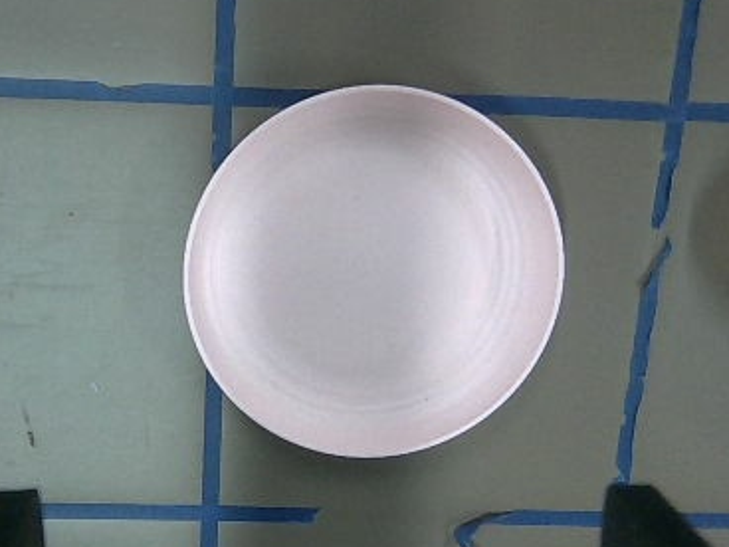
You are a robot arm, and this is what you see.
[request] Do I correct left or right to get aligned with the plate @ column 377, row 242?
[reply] right
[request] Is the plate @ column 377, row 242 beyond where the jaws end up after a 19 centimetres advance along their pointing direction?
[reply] yes
